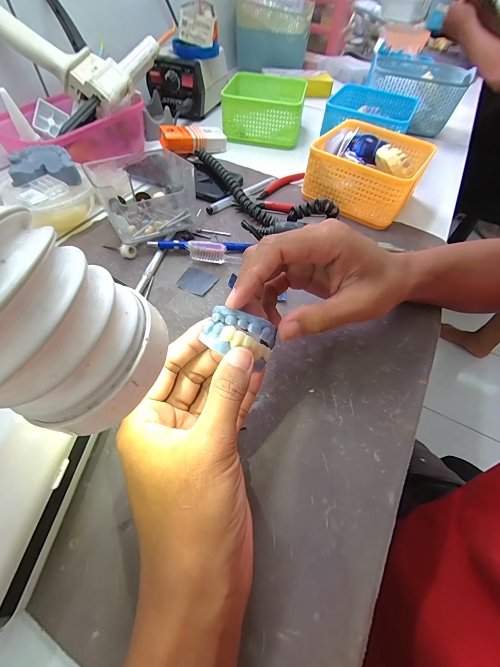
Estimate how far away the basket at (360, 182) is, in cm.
38.5
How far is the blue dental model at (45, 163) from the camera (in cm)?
31.2
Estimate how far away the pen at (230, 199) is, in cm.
38.9
